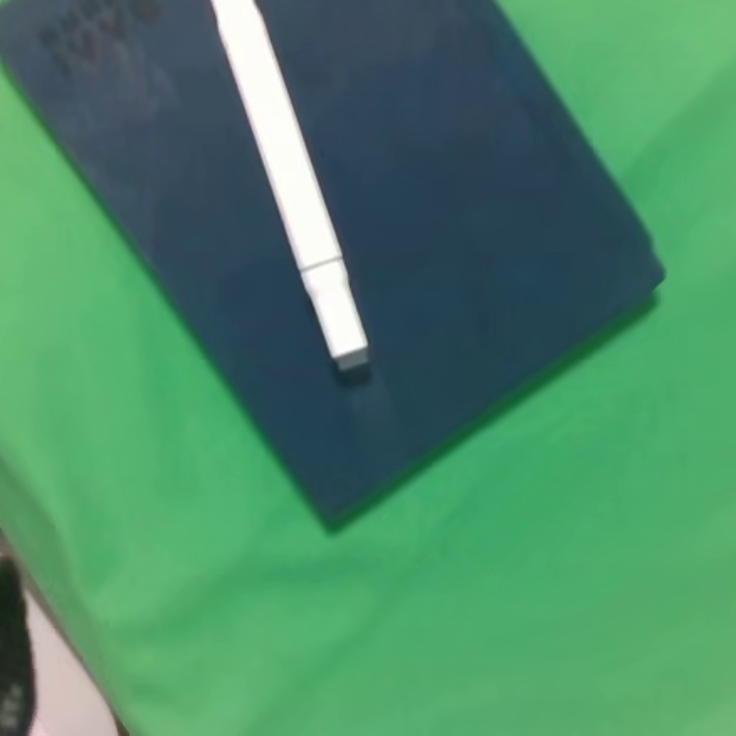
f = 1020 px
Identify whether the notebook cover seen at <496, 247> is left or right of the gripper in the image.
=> right
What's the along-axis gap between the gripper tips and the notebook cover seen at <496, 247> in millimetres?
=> 259 millimeters
